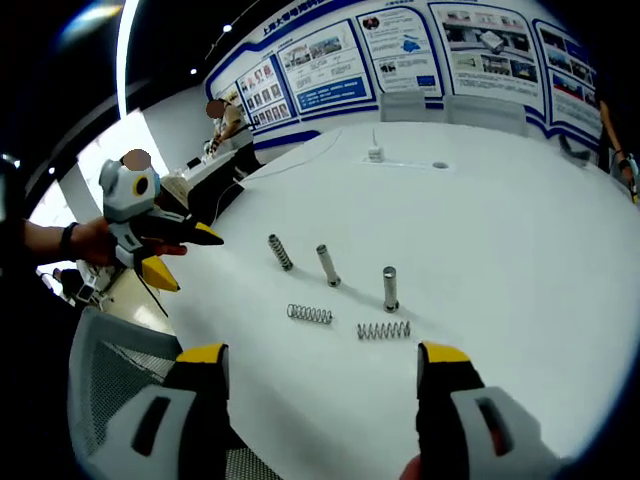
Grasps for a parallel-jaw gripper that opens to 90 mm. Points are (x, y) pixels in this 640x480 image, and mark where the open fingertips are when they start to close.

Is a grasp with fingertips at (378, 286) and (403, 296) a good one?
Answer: Yes

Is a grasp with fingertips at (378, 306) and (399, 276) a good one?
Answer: Yes

